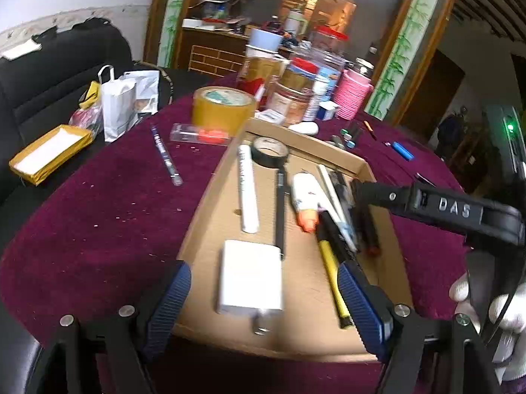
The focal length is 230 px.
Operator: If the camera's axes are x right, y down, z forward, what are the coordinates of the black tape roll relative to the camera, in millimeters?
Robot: (6, -67, 318)
